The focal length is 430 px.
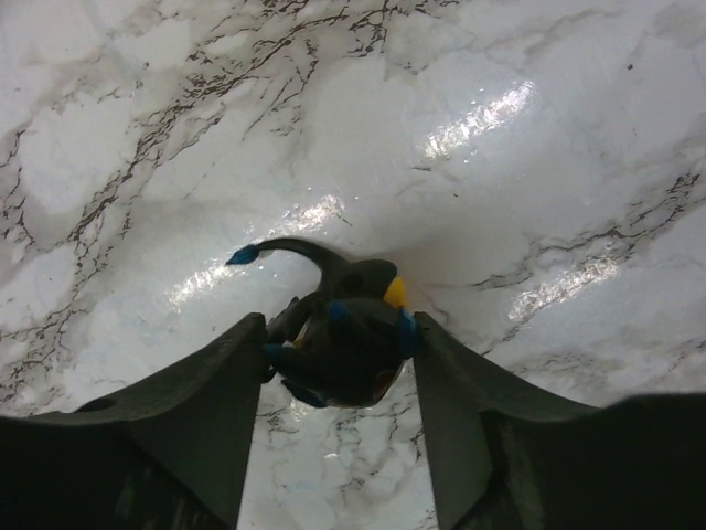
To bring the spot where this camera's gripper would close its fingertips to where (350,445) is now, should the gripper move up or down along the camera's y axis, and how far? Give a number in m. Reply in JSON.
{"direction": "down", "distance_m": 0.058}

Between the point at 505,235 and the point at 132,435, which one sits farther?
the point at 505,235

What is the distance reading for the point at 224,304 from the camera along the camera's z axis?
0.188m

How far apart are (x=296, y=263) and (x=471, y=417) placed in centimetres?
11.7

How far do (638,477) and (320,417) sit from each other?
0.541ft

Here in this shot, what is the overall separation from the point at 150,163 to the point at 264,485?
0.503 feet

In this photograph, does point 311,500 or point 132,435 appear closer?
point 132,435

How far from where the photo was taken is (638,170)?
149mm

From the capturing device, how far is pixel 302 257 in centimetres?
17.8

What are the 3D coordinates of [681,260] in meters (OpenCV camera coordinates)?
(0.115, -0.003, 0.151)

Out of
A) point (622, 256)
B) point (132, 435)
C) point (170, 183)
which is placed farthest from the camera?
point (170, 183)

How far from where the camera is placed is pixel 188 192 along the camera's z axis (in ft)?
0.598

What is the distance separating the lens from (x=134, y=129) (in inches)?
7.17

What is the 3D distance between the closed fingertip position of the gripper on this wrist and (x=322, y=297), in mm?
11

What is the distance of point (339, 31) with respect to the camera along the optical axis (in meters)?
0.160

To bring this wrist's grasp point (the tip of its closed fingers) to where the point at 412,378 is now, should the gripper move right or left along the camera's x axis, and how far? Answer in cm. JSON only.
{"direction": "right", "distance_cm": 2.9}

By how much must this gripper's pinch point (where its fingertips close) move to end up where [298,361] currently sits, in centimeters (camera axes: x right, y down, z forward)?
(-1.1, 0.8, -2.3)

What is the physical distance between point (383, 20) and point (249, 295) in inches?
4.69

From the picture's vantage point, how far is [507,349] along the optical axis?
0.168 m

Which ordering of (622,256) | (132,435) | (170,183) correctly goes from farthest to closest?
1. (170,183)
2. (622,256)
3. (132,435)

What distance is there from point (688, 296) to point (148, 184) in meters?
0.216

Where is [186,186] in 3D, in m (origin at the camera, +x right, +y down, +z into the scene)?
(-0.071, -0.034, 0.182)

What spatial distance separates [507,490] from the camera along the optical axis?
0.200ft

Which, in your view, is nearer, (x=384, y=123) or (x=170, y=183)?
(x=384, y=123)

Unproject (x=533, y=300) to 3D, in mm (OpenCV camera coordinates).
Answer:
(67, 13, 163)

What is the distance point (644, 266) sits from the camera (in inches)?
6.06

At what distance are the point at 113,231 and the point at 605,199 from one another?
20.1 cm
